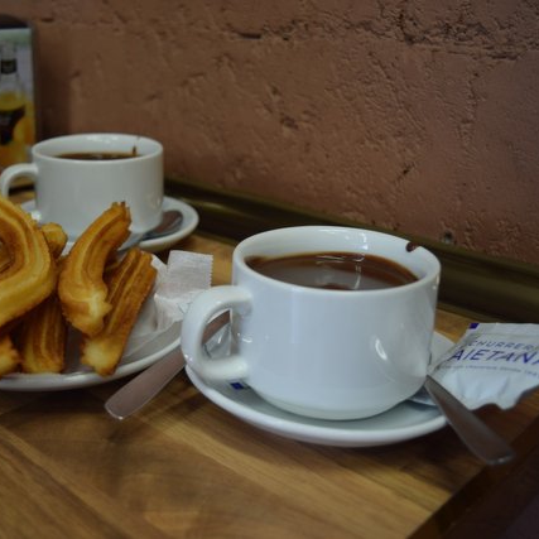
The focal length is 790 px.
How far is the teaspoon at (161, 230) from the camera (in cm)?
81.7
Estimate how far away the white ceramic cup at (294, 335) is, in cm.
44.9
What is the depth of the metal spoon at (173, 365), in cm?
49.8
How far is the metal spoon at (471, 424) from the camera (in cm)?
42.3
